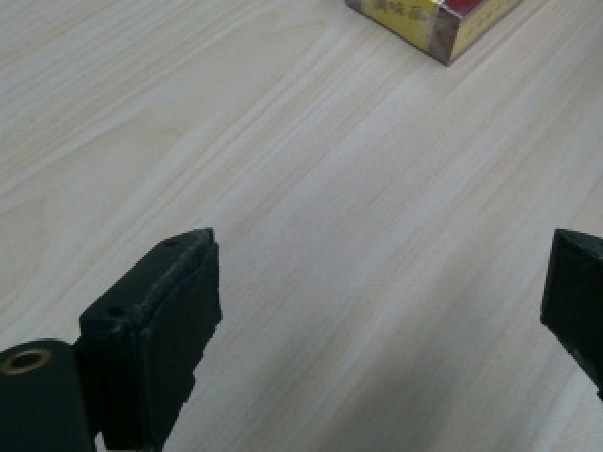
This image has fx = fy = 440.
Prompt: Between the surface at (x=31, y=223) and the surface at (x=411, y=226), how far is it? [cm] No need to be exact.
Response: 13

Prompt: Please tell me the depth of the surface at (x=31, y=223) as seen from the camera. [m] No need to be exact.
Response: 0.16

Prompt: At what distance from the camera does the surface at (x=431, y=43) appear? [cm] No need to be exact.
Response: 18

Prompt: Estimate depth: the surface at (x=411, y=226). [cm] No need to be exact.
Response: 15

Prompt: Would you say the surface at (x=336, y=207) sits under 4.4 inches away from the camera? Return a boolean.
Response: False

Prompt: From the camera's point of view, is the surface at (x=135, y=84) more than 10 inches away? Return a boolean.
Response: False

